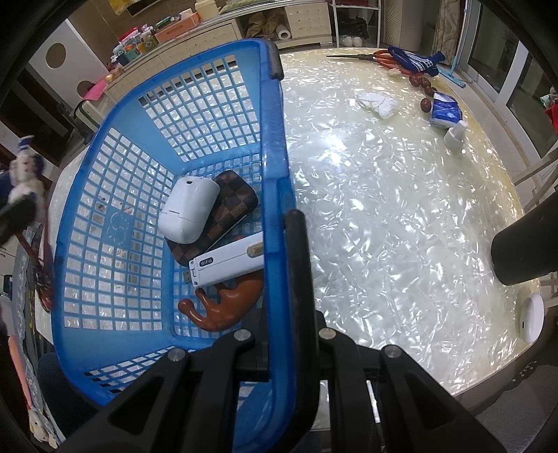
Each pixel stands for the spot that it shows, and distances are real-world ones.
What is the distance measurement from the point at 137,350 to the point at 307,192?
0.23m

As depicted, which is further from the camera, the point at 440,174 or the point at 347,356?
the point at 440,174

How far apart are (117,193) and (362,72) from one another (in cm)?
40.4

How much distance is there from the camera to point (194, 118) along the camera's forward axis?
0.20m

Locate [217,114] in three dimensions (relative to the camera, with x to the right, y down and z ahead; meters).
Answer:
(-0.073, -0.140, 0.207)

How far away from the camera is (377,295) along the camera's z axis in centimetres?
17.6

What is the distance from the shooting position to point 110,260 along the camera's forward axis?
5.96 inches

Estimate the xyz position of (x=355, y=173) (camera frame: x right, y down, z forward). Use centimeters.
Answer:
(8.1, -7.1, 21.6)

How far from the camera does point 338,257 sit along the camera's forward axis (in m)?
0.19

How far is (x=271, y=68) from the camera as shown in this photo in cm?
9.3

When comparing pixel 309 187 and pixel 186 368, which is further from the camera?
pixel 309 187

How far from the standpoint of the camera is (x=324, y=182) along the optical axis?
22.0 centimetres

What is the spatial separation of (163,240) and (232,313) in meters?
0.12

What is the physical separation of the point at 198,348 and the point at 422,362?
221 mm

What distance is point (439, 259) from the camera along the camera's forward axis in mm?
171

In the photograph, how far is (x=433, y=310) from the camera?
0.16 metres

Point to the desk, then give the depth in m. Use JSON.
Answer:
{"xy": [400, 216], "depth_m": 0.192}
